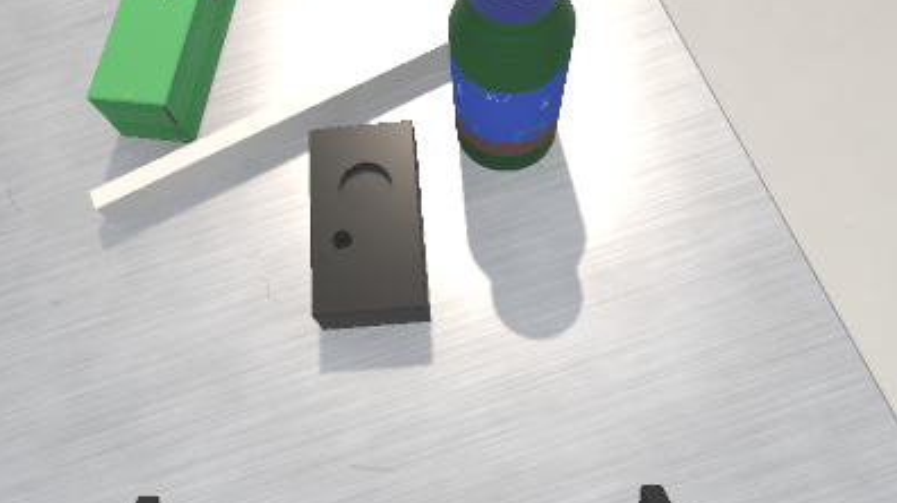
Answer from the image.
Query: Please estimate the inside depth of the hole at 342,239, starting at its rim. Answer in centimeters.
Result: 0.7
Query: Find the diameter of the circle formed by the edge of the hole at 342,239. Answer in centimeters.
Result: 0.8
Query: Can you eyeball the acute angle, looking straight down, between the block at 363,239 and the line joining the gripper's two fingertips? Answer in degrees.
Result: 88
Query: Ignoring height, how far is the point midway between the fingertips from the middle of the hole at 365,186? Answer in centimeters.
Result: 11.7
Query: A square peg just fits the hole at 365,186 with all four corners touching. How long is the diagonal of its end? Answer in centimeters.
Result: 2.1
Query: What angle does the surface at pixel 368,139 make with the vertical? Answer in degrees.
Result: 90
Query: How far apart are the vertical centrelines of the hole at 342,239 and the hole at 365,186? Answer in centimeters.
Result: 2.3
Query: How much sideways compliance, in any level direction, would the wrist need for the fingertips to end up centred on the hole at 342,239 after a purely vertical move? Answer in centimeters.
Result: 9.8
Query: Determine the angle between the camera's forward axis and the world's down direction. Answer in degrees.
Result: 18
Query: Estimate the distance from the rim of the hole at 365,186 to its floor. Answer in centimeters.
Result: 0.4
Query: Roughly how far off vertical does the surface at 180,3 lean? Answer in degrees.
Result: 89
